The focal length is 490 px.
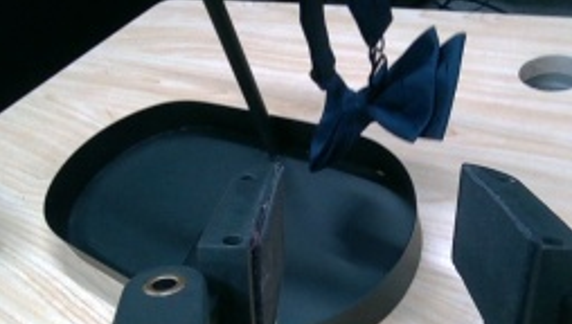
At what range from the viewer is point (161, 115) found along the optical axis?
0.44 metres

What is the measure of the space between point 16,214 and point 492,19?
45.5 cm

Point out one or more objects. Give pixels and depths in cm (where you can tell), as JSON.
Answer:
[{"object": "dark blue bow tie", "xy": [392, 91]}, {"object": "black oval tray", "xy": [138, 192], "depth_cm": 40.1}]

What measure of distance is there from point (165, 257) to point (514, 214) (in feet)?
0.95

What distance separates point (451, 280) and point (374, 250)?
4.9 centimetres

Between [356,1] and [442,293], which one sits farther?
[442,293]

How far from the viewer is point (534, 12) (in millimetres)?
1559

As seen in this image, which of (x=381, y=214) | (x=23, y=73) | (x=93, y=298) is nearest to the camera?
(x=381, y=214)

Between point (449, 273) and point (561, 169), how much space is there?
104mm

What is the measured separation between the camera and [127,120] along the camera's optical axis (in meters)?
0.44

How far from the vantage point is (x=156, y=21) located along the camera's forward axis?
0.67 metres

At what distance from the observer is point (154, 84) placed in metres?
0.54

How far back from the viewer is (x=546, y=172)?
294 mm

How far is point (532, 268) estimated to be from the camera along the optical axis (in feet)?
0.23

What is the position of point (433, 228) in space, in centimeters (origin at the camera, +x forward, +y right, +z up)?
(28.8, 9.0, -4.0)

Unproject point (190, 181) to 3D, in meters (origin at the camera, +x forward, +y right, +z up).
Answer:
(0.392, -0.074, -0.016)

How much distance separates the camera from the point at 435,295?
0.25m

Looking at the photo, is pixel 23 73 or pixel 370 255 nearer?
pixel 370 255
